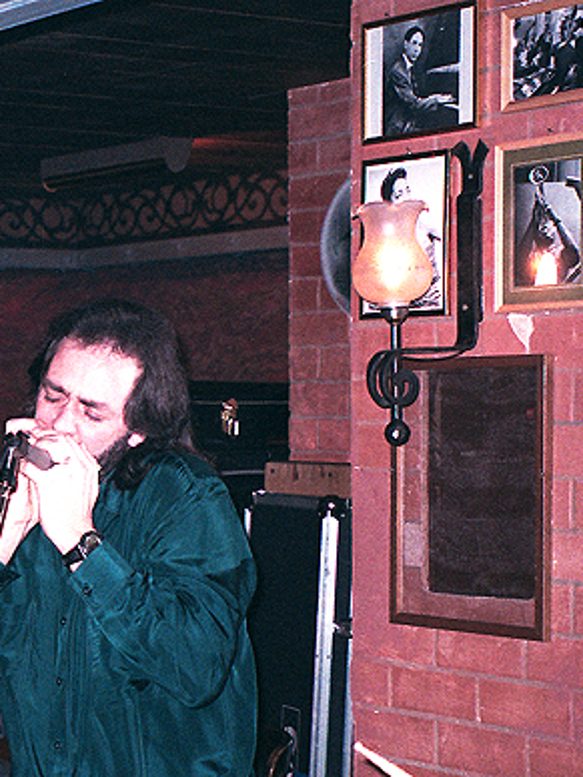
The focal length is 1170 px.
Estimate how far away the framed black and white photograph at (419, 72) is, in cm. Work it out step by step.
Edge pixels: (419, 16), (419, 135)
Real size ≈ 25.8 cm
Size in pixels = 135 − 16 = 119 px
Depth = focal length × real size ÷ size in pixels = 1170 × 25.8 ÷ 119 = 253.7 cm
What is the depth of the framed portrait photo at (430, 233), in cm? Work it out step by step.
Edge pixels: (419, 157), (418, 315)
Real size ≈ 34.0 cm
Size in pixels = √((419 − 418)² + (315 − 157)²) = 158 px
Depth = focal length × real size ÷ size in pixels = 1170 × 34.0 ÷ 158 = 251.8 cm
